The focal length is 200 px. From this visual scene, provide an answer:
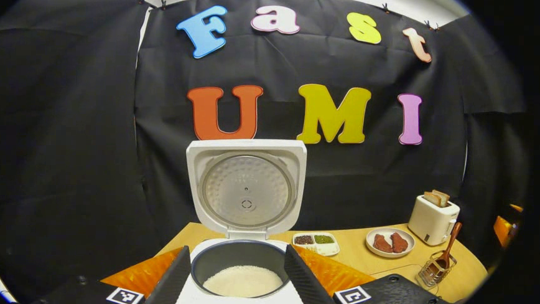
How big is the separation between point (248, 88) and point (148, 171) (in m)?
0.612

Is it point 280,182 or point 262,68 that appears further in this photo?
point 262,68

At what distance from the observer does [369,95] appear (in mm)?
770

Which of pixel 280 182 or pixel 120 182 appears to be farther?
pixel 120 182

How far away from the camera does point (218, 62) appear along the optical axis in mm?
765

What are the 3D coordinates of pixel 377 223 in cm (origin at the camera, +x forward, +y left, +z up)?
(85.4, -56.7, -40.1)

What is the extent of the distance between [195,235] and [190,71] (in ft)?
2.545

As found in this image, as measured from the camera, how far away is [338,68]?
755mm

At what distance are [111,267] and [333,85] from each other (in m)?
1.323

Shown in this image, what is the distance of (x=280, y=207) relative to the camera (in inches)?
15.82

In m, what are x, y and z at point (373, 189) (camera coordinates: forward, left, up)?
(0.842, -0.500, -0.189)

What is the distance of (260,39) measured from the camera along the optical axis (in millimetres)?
754

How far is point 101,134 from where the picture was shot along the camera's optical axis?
0.564m

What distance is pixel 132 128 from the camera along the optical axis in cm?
72.2

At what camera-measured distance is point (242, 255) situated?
1.204ft

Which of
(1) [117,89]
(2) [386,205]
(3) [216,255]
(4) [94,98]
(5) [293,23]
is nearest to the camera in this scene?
(3) [216,255]

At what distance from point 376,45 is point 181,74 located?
3.037 feet

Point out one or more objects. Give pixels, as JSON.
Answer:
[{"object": "dark inner pot", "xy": [241, 280]}, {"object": "spoon", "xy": [445, 256]}]
